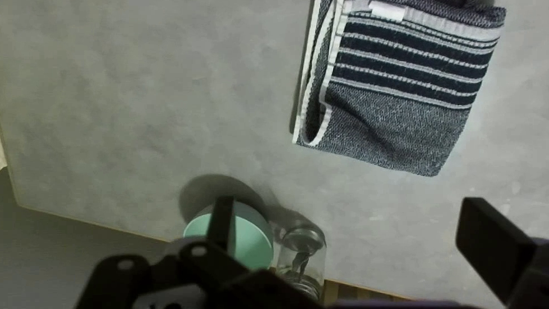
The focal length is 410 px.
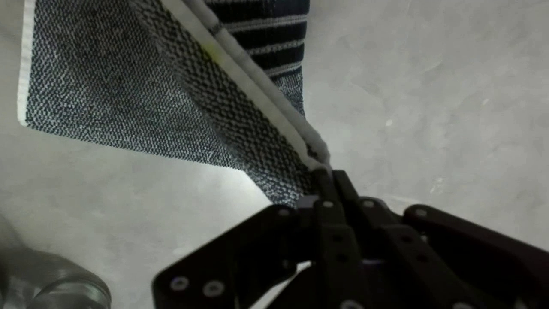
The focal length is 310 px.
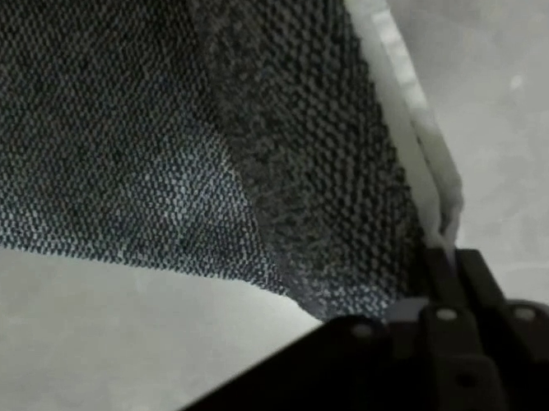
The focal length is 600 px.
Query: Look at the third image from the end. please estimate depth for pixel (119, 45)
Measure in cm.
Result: 60.0 cm
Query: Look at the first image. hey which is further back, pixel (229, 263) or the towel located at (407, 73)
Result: the towel located at (407, 73)
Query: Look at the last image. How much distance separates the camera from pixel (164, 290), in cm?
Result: 32.6 cm
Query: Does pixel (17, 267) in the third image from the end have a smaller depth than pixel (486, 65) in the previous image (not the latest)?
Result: no
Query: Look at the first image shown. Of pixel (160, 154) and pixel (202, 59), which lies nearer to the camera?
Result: pixel (202, 59)
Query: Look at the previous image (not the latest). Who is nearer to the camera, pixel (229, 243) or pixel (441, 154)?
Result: pixel (229, 243)
